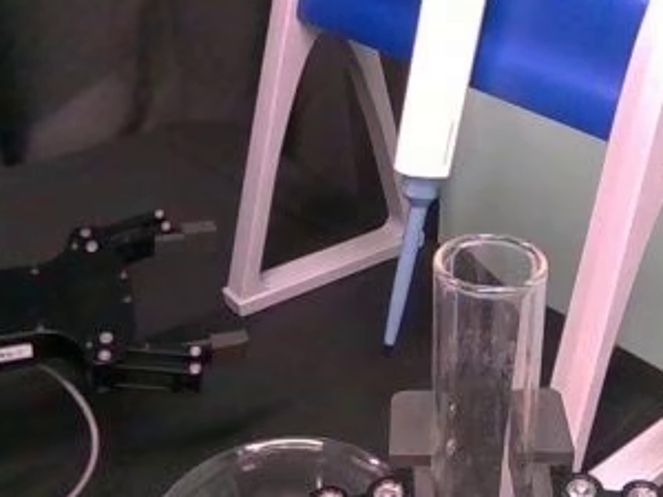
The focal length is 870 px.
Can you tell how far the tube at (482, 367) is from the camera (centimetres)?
14.1 cm

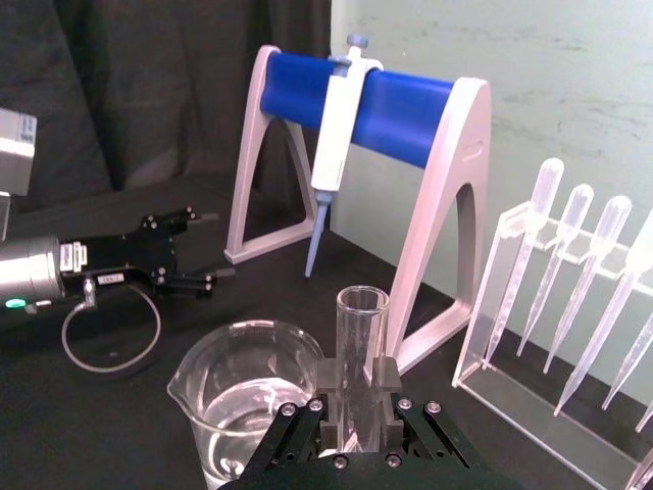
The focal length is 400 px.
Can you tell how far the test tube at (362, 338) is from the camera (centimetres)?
13.9 cm

